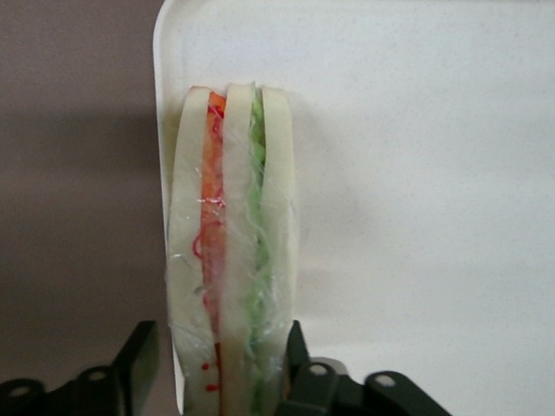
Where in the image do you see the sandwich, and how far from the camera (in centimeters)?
(233,264), 12.8 centimeters

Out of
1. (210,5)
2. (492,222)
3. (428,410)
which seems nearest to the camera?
(428,410)

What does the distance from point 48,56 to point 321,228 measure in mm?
164

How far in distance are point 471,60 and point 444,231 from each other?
88 millimetres

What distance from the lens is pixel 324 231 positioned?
0.214 m

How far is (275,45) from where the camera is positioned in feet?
0.611

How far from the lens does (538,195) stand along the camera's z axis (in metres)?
0.207

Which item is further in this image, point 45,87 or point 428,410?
point 45,87

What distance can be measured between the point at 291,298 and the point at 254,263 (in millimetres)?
17

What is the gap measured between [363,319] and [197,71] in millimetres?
166

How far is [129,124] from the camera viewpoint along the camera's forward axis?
0.197m

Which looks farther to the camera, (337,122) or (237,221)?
(337,122)

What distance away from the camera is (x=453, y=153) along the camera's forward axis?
201 mm

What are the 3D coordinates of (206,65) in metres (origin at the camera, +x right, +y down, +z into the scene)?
(-0.035, -0.070, 0.188)

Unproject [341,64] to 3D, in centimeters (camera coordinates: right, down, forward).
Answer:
(3.1, -7.0, 18.9)

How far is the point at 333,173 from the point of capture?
0.670 ft

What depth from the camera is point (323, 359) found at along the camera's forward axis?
0.220 meters

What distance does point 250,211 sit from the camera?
134 millimetres
